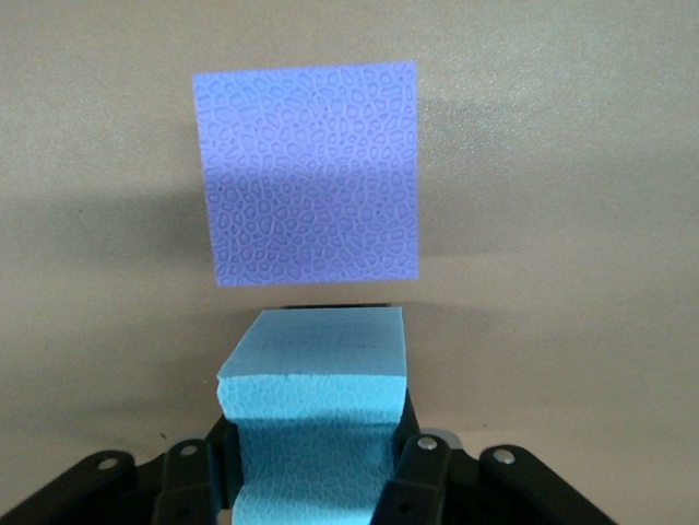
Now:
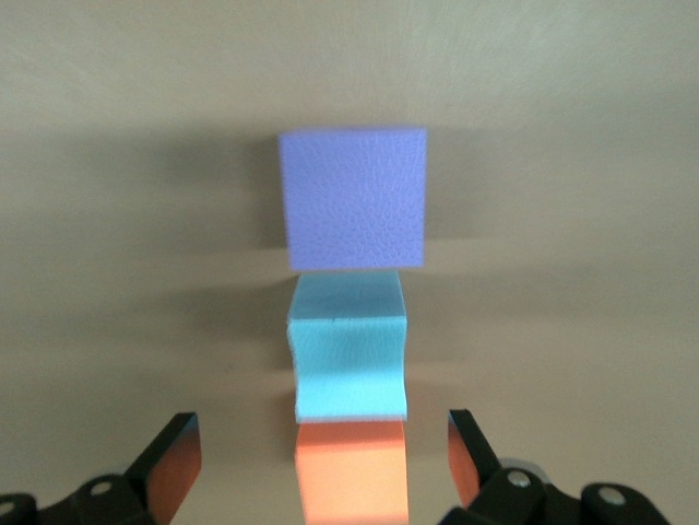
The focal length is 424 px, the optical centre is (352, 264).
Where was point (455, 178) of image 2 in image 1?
[463, 172]
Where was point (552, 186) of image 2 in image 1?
[595, 181]
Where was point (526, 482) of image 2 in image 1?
on the gripper
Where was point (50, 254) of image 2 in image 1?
out of view
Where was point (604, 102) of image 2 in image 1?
[663, 64]
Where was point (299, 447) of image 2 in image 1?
out of view
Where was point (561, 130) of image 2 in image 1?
[605, 104]
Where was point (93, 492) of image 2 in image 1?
on the gripper
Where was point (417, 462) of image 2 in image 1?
out of view
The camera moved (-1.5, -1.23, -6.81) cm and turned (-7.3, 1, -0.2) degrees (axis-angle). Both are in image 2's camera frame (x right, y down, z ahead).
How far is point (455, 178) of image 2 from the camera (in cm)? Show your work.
Same point in image 1: (463, 172)
Lens distortion: small
With the camera's turn undone = (463, 172) rotated by (7.3, -1, 0.2) degrees = (459, 114)
Parallax in y = 114 - 178 = -64 px
Pixels from centre = 114 - 264 = -150 px
Depth = (focal length * move down - pixels from centre * move ahead) / parallax = (424 * (-1.23) - (-150) * (-6.81)) / (-64) = (-521.52 - 1021.5) / (-64) = -1543.02 / (-64) = 24.1 cm
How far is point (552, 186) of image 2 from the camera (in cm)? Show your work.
Same point in image 1: (595, 181)
Lens distortion: small
With the camera's turn undone = (595, 181) rotated by (7.3, -1, 0.2) degrees = (594, 125)
Parallax in y = 125 - 186 = -61 px
Pixels from centre = 125 - 264 = -139 px
Depth = (focal length * move down - pixels from centre * move ahead) / parallax = (424 * (-1.23) - (-139) * (-6.81)) / (-61) = (-521.52 - 946.59) / (-61) = -1468.11 / (-61) = 24.1 cm
